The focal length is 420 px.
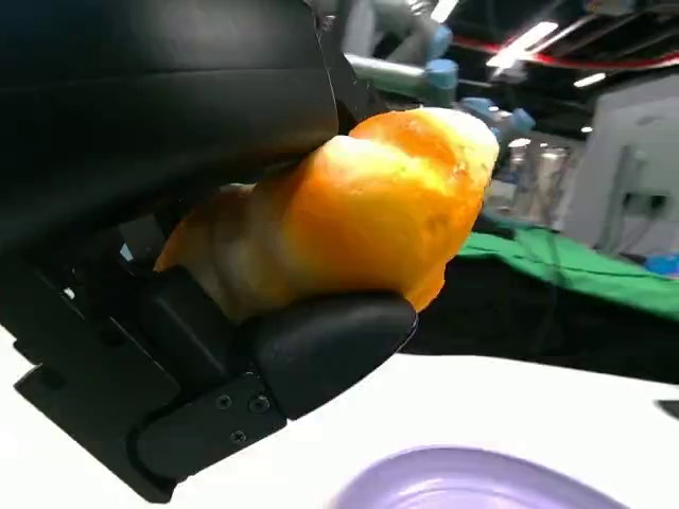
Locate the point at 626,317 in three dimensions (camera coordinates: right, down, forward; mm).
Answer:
(437, 96, 643)

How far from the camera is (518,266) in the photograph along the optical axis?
2.180ft

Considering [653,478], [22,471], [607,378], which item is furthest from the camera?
[607,378]

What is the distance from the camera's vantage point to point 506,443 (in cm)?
32.9

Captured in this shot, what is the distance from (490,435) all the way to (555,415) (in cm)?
9.7

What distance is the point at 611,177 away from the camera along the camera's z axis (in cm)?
112.0

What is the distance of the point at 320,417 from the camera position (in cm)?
32.0

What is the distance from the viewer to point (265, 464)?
0.258 metres

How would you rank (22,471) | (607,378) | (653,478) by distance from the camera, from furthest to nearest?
(607,378), (653,478), (22,471)

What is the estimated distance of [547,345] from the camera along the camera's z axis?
636 mm

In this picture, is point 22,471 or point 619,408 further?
point 619,408

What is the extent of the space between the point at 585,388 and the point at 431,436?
252 millimetres

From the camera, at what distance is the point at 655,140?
103.5 cm

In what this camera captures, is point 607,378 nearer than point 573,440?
No

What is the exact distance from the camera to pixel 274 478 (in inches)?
9.77

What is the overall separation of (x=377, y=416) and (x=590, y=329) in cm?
46.6

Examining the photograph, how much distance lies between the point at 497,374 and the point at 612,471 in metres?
0.154

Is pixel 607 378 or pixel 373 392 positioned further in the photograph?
pixel 607 378

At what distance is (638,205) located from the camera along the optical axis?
3.460 ft

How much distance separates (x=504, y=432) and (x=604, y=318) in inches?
15.83

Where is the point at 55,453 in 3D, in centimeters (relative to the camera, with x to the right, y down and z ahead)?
(-16.5, 11.3, 23.6)

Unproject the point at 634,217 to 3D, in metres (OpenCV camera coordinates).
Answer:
(0.742, -0.098, 1.059)

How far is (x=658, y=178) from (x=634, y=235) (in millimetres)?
149
